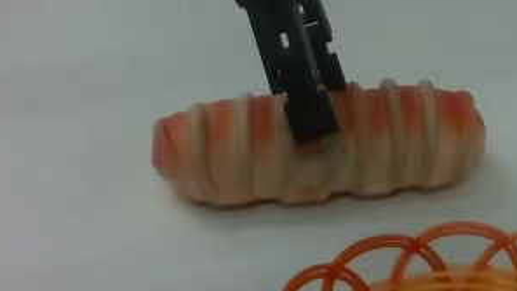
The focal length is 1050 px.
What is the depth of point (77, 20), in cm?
67.2
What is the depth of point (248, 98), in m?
0.455
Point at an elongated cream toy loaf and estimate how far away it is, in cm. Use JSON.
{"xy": [227, 154], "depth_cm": 43.2}
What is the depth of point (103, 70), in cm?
59.6
